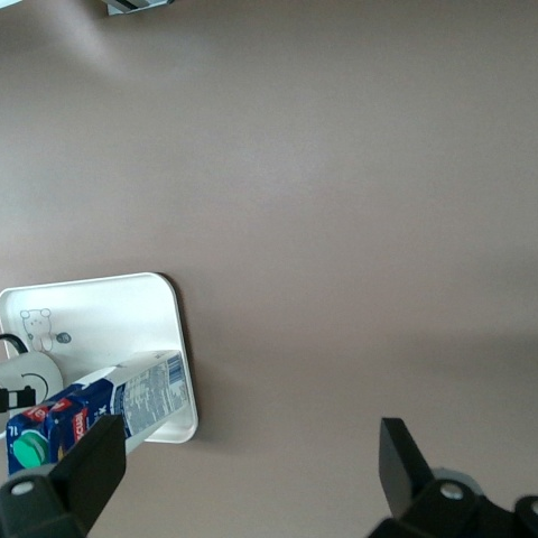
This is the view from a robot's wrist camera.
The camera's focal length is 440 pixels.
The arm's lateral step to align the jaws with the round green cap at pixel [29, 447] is 20 cm left.
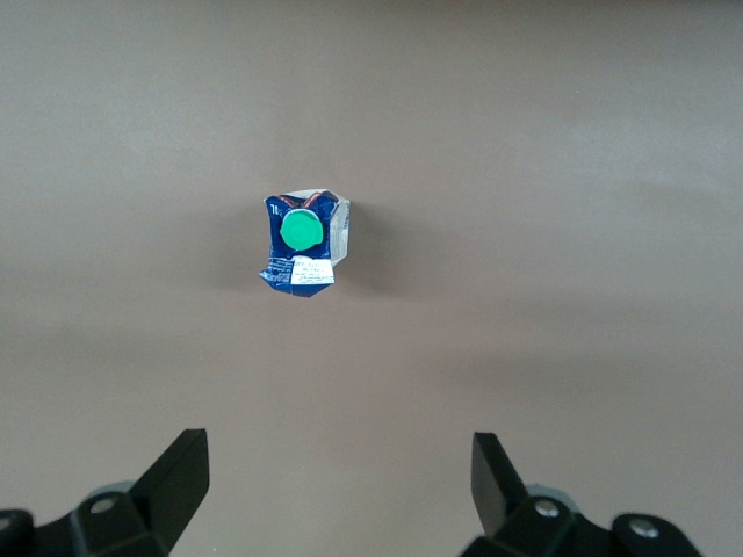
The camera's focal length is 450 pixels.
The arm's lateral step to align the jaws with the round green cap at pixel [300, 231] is 5 cm left.
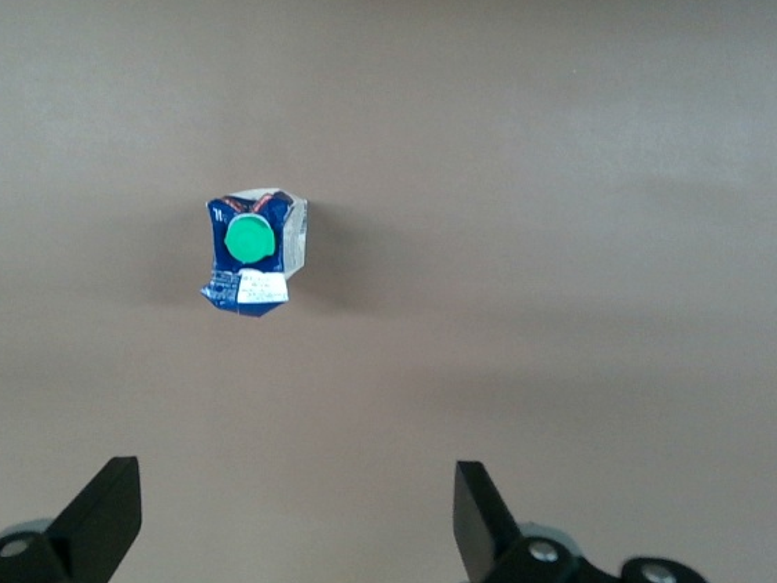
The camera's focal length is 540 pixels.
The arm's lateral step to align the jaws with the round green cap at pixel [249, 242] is 5 cm left.
